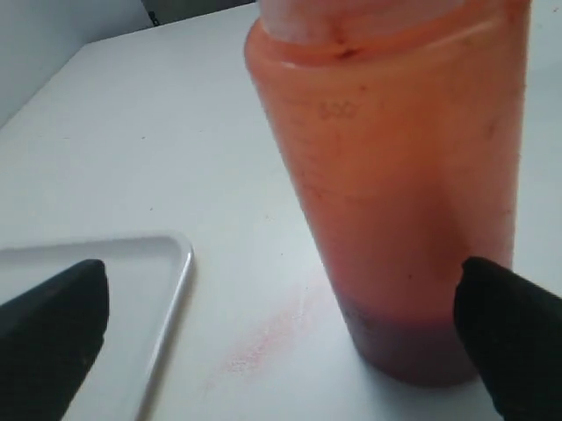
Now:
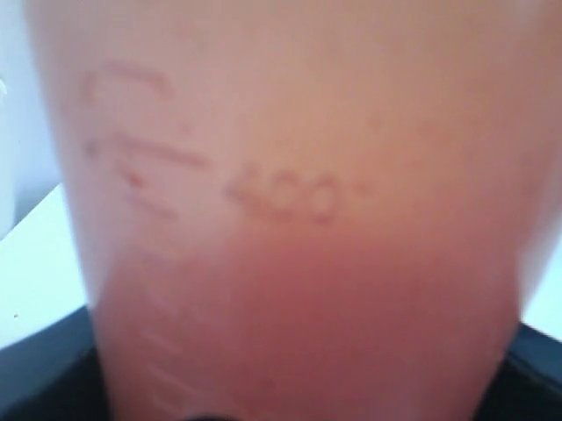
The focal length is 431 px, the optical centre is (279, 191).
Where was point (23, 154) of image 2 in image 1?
out of view
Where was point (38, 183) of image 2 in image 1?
out of view
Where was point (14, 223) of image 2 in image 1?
out of view
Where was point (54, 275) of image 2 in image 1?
out of view
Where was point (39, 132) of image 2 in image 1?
out of view
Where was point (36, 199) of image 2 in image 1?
out of view
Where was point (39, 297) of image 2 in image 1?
out of view
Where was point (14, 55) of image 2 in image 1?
out of view
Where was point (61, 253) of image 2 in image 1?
out of view
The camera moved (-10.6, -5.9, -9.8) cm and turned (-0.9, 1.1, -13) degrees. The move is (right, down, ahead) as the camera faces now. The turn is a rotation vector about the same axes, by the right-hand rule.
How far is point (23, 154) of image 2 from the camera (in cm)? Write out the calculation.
Match in image 1: out of view, so can't triangulate
Estimated depth ≈ 46.0 cm
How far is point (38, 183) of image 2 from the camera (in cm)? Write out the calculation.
Match in image 1: out of view, so can't triangulate
Estimated depth ≈ 48.6 cm
